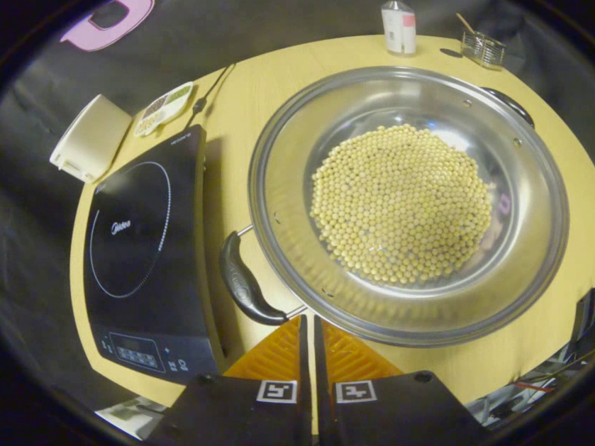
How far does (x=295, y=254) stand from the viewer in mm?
175

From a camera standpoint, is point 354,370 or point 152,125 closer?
point 354,370

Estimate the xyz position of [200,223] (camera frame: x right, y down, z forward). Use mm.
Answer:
(-105, 1, 231)

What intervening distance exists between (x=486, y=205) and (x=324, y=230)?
0.185 metres

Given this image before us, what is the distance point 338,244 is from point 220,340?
188 mm

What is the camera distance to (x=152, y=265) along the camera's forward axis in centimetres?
21.7

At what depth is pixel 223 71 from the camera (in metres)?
0.414

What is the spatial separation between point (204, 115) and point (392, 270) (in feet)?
1.411

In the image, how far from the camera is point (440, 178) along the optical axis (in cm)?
21.0

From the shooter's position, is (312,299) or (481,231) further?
(481,231)

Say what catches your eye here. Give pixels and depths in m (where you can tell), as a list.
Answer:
- black induction cooktop [146,247]: 0.227 m
- small bottle [398,23]
- glass jar [482,47]
- wide steel pot [535,196]

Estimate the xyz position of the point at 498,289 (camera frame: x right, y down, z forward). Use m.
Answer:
(0.180, 0.069, 0.136)

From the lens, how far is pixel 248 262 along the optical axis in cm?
24.9

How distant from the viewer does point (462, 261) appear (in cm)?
17.9

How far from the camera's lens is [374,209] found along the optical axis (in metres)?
0.223

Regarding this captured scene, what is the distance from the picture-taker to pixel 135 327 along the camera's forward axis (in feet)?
0.651

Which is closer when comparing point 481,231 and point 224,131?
point 481,231
